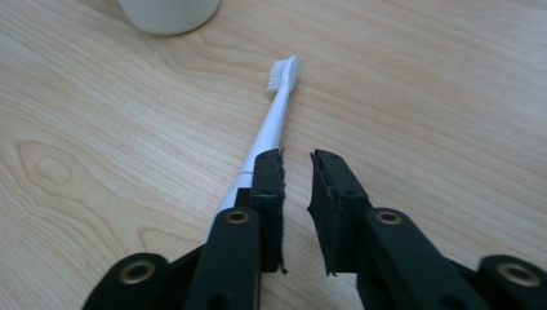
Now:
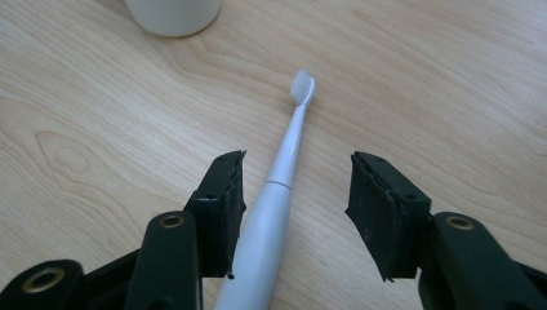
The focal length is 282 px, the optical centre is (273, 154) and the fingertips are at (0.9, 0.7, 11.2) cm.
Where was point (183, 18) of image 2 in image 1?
[180, 15]
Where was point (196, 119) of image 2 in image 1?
[194, 118]
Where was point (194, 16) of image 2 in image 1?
[191, 12]
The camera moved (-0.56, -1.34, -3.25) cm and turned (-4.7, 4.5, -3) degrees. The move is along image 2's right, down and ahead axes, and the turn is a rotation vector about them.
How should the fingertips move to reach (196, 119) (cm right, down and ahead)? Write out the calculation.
Match in image 1: (194, 118)
Lens distortion: small
Without the rotation = (194, 118) rotated by (4.7, -4.5, 3) degrees = (171, 88)
Shift in y = 88 − 119 = -31 px
Pixels from centre = 88 − 154 = -66 px
Depth = (focal length × move down − pixels from centre × move ahead) / shift = (282 × (-1.34) − (-66) × (-3.25)) / (-31) = (-377.88 − 214.5) / (-31) = -592.38 / (-31) = 19.1 cm
Right of the camera = (x − centre x) × depth / focal length = (196 − 273) × 19.1 / 282 = -5.2 cm
Down from the camera = (y − centre y) × depth / focal length = (119 − 154) × 19.1 / 282 = -2.4 cm
From the fingertips = (right, down, depth) − fingertips = (-5.2, -2.4, 19.1) − (0.9, 0.7, 11.2) = (-6.1, -3.1, 7.9) cm
Is that point where the fingertips would close? no
